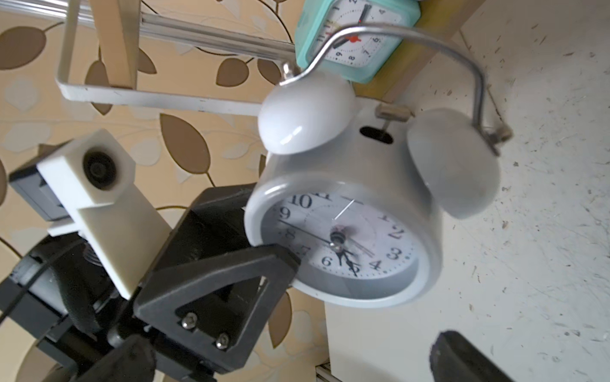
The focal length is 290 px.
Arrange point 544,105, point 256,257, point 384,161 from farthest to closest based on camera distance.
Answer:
point 544,105
point 256,257
point 384,161

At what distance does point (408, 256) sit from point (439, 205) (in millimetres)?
22

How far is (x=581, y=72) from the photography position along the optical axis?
23.9 cm

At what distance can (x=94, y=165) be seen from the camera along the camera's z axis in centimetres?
14.6

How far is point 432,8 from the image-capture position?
6.63 inches

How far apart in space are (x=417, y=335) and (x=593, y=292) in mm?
197

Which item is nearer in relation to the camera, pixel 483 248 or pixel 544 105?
pixel 544 105

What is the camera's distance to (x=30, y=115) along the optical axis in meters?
0.509

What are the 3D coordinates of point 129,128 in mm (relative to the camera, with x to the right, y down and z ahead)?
(-376, -124, 591)

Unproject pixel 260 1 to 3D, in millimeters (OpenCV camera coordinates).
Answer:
(-101, -395, 638)

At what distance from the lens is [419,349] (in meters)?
0.384

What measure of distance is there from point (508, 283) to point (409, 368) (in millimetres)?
186

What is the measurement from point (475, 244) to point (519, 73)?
16.0 centimetres

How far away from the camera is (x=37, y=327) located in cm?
18.4

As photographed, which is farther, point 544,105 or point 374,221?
point 544,105

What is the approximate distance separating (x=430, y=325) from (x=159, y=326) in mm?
331

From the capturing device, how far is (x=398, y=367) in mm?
418

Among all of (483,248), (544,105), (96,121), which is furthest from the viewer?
(96,121)

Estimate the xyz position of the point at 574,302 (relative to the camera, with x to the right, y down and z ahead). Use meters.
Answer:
(0.213, 0.083, 0.245)

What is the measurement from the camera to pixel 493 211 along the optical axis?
0.981 feet

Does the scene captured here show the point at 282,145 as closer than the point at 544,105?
Yes

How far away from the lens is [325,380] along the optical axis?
0.614m

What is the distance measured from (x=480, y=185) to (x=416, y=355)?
37.2cm
